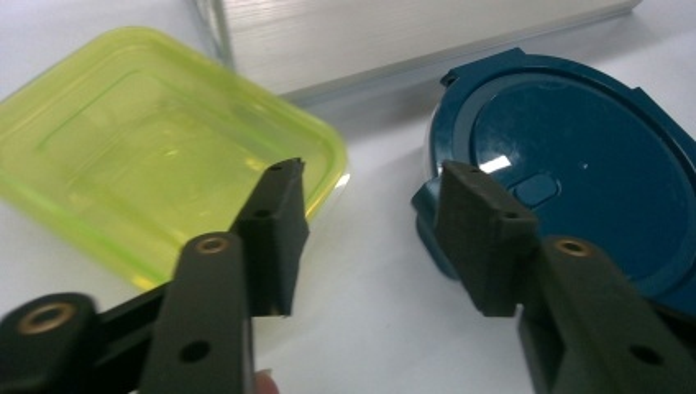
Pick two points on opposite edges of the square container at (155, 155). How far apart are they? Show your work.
Actual span ≈ 11.3 cm
Opposite edges: (94, 259), (219, 66)
Span in pixels = √((219 - 94)² + (259 - 66)²) = 230 px
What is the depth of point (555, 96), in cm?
18.8
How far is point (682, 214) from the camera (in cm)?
16.6
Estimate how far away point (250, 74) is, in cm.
23.6
